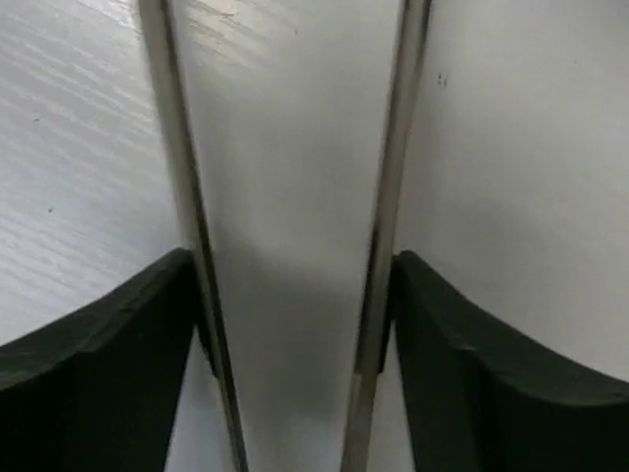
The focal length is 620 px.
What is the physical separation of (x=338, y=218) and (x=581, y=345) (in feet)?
0.245

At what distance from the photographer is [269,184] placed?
151 millimetres

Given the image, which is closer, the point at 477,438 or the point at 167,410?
the point at 477,438

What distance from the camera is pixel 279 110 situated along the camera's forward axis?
0.146 metres

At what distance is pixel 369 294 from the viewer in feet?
0.522

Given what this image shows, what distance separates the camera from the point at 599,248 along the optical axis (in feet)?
0.525

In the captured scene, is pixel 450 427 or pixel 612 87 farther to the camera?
pixel 612 87

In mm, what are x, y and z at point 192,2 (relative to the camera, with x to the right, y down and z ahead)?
(-28, -54, 139)

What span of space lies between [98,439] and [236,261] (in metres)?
0.070

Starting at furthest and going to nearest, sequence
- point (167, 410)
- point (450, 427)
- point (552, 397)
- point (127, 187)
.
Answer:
1. point (127, 187)
2. point (167, 410)
3. point (450, 427)
4. point (552, 397)

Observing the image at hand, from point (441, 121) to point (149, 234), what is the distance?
0.077m

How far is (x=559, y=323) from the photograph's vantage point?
164mm

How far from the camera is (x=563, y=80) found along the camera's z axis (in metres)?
0.149

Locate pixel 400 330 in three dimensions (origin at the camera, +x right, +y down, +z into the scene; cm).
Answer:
(1.9, 2.1, 14.0)

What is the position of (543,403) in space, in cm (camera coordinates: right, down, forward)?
(2.1, 1.5, 5.8)

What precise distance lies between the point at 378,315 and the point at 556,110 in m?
0.068

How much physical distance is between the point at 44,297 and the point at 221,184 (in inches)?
2.07

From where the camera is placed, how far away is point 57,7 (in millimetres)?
137

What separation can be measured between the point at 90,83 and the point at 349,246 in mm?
74

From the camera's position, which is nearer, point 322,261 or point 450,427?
point 450,427

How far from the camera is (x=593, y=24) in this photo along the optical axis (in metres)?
0.146

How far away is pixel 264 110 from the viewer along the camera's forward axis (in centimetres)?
14.6

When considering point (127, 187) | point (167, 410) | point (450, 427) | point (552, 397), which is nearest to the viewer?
point (552, 397)
